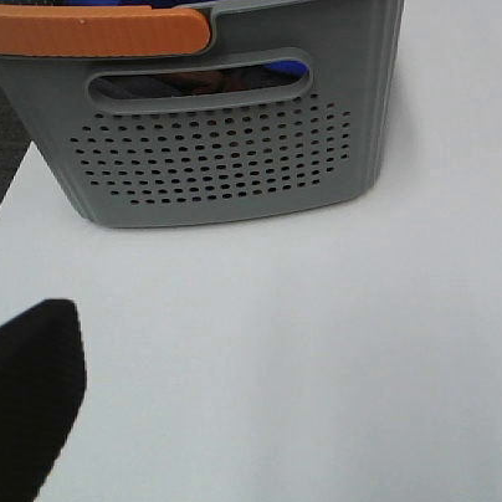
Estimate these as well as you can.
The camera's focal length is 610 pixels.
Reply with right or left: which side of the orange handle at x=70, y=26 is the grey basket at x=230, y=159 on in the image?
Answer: right
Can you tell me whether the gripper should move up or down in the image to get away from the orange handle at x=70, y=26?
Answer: down
